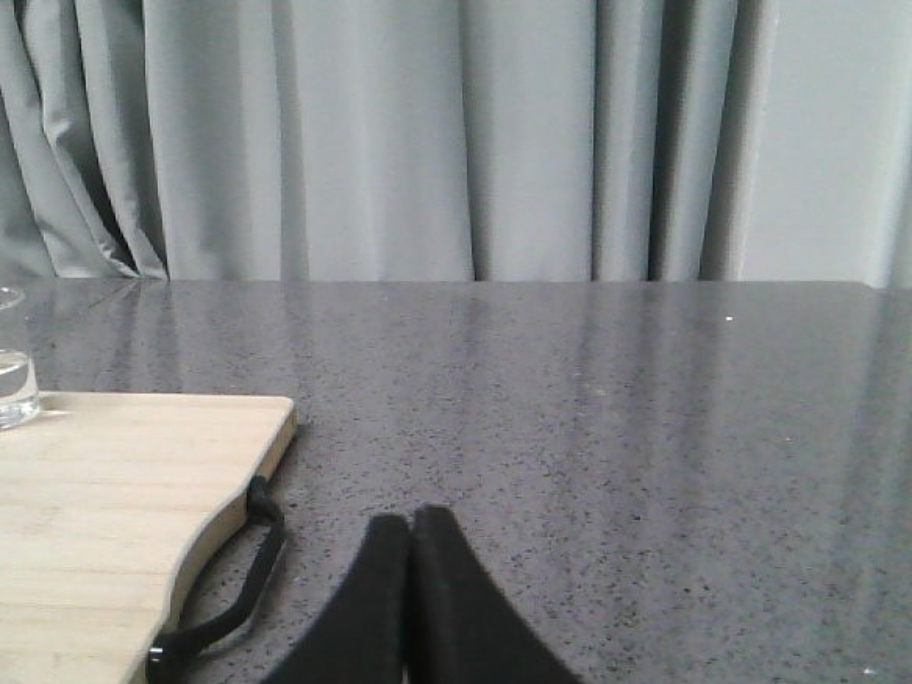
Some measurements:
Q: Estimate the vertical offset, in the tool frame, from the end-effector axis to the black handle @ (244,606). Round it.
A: Down 10 cm
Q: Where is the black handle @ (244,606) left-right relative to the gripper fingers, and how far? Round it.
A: Left 6 cm
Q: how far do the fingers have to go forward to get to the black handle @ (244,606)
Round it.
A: 11 cm
